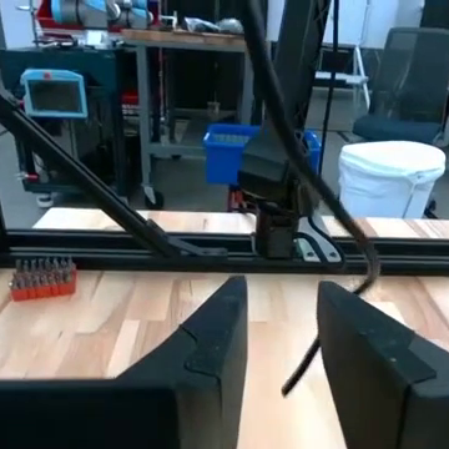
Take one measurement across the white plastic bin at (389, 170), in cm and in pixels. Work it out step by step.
Physical size ≈ 37.8 cm
Opposite edges: (339, 179), (435, 179)
Apparent size = 435 - 339 = 96 px
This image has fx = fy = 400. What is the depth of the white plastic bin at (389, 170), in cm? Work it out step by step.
Depth = focal length × physical size / apparent size = 400 × 37.8 / 96 = 157.5 cm
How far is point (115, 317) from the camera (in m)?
0.428
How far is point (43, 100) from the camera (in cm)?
207.1
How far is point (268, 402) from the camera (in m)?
0.341
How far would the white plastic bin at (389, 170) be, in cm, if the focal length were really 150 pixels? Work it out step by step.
Depth = focal length × physical size / apparent size = 150 × 37.8 / 96 = 59.1 cm
